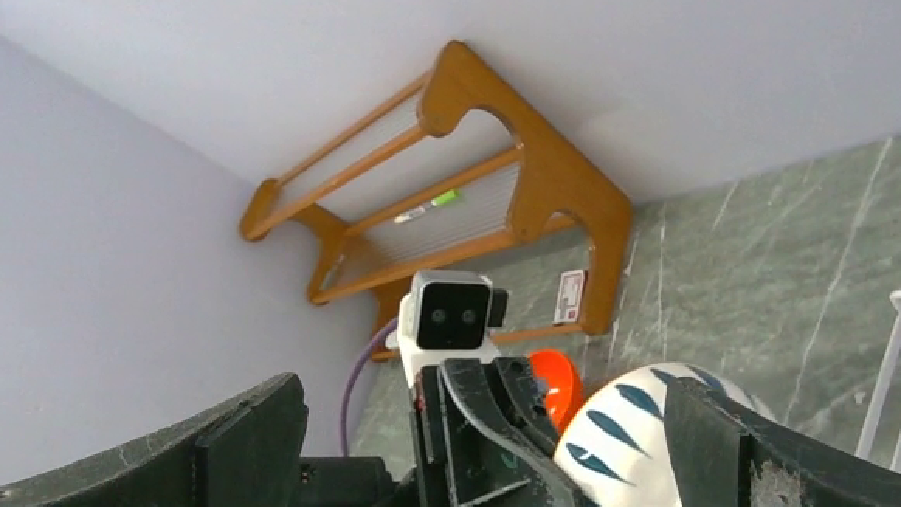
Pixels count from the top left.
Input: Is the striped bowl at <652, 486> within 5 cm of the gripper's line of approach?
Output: No
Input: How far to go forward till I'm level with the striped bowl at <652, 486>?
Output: 12 mm forward.
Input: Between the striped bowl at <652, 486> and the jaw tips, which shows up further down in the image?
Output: The striped bowl at <652, 486>.
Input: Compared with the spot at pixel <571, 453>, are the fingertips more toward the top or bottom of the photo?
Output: Top.
